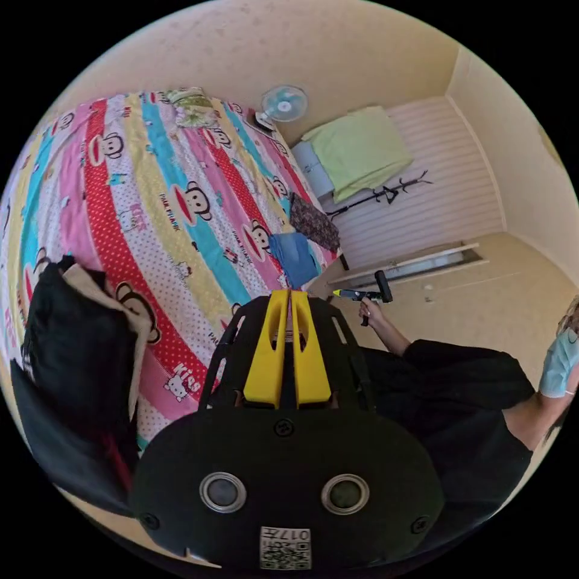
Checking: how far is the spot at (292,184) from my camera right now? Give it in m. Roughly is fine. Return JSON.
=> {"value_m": 1.24}
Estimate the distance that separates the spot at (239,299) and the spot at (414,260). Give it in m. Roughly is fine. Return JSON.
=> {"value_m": 2.42}
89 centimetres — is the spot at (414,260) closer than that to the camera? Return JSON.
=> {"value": false}
